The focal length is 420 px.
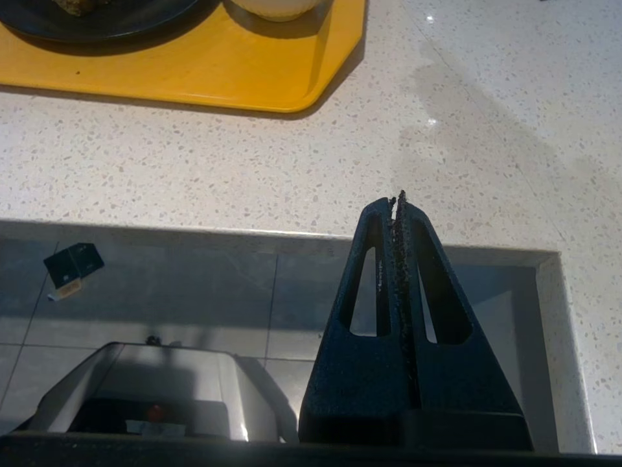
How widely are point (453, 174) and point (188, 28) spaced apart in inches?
9.98

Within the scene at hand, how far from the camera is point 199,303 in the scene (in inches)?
45.11

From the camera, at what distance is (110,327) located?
1.13m

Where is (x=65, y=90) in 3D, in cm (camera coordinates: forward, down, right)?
(33.4, -11.0, -18.7)

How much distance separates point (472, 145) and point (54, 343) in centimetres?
117.9

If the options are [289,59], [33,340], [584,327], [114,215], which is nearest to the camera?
[584,327]

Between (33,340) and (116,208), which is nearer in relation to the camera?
(116,208)

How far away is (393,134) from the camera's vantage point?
31.6cm

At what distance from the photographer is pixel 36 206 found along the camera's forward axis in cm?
30.2

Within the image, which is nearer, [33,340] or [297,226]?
[297,226]

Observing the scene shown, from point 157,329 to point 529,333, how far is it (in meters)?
0.98

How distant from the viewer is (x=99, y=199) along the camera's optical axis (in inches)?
11.89

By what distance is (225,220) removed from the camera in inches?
11.51

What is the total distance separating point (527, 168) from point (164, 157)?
27.2 cm

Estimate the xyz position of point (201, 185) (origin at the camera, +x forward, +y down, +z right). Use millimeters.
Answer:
(303, -34, -78)

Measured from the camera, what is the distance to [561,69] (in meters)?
0.34

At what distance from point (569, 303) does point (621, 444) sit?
3.41 inches

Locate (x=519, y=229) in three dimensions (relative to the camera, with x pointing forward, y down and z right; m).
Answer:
(0.283, -0.003, 0.150)

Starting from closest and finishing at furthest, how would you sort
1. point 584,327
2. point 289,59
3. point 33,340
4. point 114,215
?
1. point 584,327
2. point 114,215
3. point 289,59
4. point 33,340

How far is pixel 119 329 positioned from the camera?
1.13 m

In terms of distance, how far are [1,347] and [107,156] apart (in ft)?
3.57

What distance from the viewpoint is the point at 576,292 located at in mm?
264

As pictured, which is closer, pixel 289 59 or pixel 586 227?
pixel 586 227
